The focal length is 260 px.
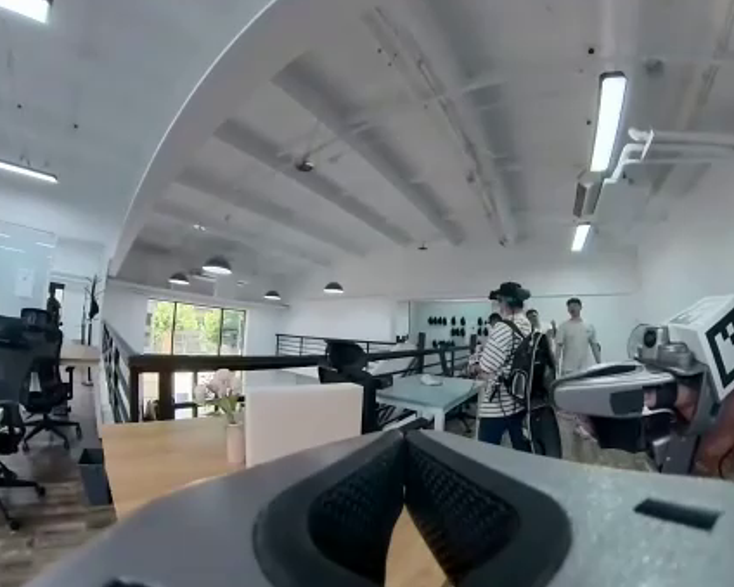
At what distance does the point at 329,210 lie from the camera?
17.893 ft

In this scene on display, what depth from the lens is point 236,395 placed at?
783mm

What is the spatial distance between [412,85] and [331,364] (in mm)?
2418

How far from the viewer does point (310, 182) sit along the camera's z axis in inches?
168.48

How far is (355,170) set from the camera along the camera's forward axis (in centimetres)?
405.2

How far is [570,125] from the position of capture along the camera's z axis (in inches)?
81.58

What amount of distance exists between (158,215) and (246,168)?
2743mm

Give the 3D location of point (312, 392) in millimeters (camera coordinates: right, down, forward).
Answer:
(-114, 201, 513)

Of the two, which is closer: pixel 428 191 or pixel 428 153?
pixel 428 153

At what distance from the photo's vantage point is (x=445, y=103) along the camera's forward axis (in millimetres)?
2182

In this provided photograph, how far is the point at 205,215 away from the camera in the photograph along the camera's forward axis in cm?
534.5

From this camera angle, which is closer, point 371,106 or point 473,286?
point 371,106

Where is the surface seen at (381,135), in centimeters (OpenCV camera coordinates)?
(15.8, -205.9, 313.2)

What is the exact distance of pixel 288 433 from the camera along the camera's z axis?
0.473 m

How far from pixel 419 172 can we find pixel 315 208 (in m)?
2.445

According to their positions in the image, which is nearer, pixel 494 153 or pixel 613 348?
pixel 494 153

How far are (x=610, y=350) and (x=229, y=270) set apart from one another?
774.0 cm

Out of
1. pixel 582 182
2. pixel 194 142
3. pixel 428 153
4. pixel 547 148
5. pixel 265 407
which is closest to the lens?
pixel 265 407

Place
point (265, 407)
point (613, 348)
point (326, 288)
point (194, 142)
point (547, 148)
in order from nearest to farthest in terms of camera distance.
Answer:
1. point (265, 407)
2. point (194, 142)
3. point (547, 148)
4. point (613, 348)
5. point (326, 288)

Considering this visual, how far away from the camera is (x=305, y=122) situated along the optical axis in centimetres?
302.2

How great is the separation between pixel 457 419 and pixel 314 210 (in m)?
4.803

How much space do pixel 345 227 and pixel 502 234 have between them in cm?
360.6

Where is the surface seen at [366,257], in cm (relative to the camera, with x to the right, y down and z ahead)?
(-3.1, -101.5, 723.5)
